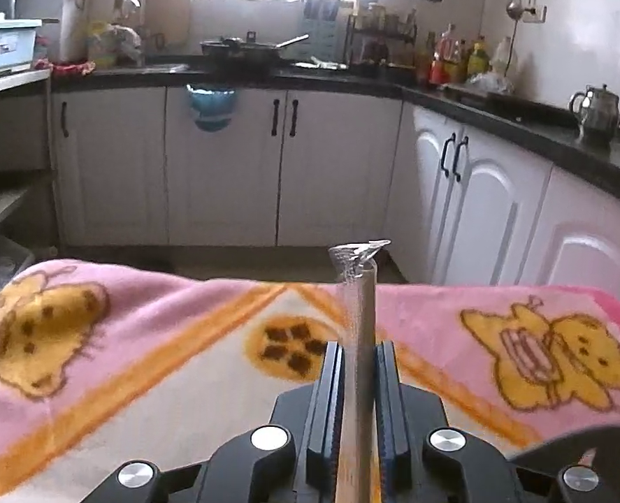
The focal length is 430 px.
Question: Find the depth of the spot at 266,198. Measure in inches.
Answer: I'd say 60.7 in.

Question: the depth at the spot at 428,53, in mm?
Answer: Roughly 1728 mm from the viewpoint.

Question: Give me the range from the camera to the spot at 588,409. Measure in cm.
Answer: Approximately 31.6 cm.

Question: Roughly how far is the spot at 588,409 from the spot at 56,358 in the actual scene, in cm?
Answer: 48.9 cm

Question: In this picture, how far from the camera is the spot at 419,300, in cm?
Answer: Around 47.8 cm.

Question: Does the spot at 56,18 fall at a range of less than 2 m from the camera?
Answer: Yep

